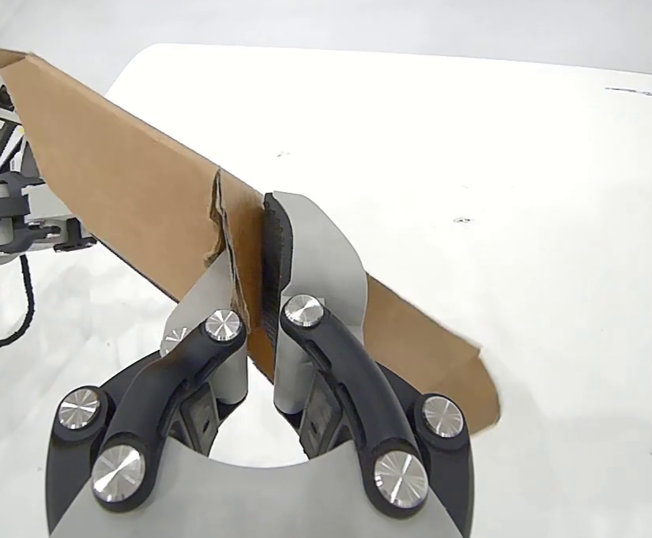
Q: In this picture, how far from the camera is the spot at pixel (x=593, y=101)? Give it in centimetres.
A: I'd say 27.4 cm.
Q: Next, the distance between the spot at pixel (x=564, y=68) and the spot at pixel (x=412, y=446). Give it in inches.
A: Best guess: 13.1 in.
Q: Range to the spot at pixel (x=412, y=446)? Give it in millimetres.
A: The depth is 69 mm.
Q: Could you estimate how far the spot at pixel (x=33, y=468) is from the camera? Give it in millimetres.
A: I'd say 335 mm.
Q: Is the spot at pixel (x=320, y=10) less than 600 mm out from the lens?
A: No.
